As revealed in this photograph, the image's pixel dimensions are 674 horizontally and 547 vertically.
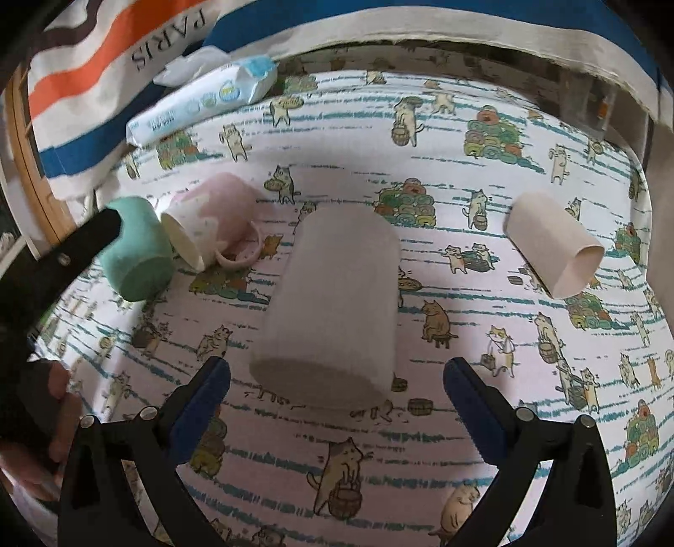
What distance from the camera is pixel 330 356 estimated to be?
99 mm

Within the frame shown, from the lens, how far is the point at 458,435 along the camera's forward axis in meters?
0.127

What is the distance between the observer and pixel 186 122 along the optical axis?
230mm

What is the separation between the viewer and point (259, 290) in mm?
234

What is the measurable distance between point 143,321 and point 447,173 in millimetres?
367

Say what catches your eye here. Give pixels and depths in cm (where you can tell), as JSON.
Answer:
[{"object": "cat-print sheet", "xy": [421, 457], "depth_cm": 12.2}, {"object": "card tube", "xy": [552, 249], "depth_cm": 17.6}, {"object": "white cup", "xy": [332, 307]}]

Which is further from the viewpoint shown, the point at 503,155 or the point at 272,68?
the point at 272,68

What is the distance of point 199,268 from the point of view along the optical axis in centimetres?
25.7

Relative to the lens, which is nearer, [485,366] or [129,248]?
[485,366]

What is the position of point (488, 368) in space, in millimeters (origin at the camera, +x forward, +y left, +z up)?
(156, -108, -61)

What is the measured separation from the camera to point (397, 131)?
228 millimetres

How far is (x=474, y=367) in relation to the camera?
0.158 m

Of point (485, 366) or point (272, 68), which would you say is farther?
point (272, 68)

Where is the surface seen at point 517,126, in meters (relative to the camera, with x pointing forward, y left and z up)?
(0.190, -0.196, 0.171)

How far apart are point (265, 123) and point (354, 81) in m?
0.133

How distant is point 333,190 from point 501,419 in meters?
0.281

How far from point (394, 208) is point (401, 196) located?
0.058 feet

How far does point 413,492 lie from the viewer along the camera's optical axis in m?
0.106
